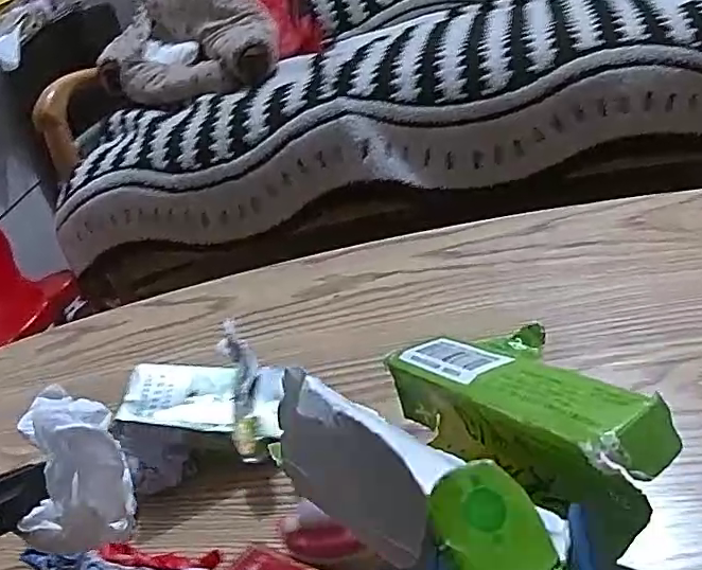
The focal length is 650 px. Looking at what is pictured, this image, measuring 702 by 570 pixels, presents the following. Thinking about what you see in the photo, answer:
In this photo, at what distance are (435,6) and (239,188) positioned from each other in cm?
59.5

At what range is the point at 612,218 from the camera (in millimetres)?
432

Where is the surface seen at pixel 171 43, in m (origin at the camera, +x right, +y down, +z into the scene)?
(-0.399, -0.506, 1.277)

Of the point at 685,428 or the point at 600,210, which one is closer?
the point at 685,428

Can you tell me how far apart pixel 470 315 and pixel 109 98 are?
3.782ft

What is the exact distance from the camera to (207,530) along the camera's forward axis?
32.4cm

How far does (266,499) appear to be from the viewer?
1.072 feet

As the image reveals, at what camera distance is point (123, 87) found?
3.994ft

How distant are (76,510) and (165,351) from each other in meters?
0.277

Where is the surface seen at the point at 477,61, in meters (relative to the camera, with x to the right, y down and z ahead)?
(0.164, -0.316, 0.866)

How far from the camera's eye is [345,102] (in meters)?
0.917

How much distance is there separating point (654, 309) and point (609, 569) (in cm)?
28.4

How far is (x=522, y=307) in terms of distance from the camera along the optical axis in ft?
1.258

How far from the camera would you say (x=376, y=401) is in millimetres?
361

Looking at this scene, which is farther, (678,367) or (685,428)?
(678,367)

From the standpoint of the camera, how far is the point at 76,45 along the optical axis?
4.909 feet

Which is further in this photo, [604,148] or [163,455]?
[604,148]
